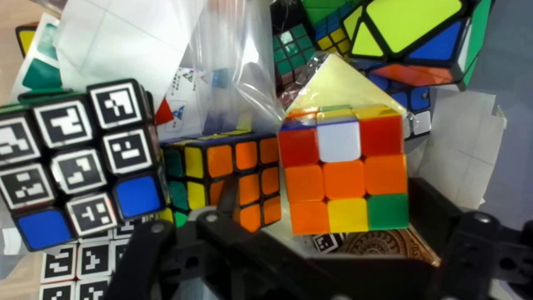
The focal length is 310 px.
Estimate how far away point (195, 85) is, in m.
0.184
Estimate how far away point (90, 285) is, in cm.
15.8
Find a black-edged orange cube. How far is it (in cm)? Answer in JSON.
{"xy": [247, 156], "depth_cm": 15.9}
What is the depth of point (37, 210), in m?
0.111
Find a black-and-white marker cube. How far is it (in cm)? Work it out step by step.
Location: (79, 162)
Endpoints: (72, 152), (83, 192)
Span in the image = √((83 − 72)² + (192 − 152)²) = 41 px
True span ≈ 1.5 cm
Depth = focal length × true span / span in the image = 310 × 1.5 / 41 = 11.3 cm
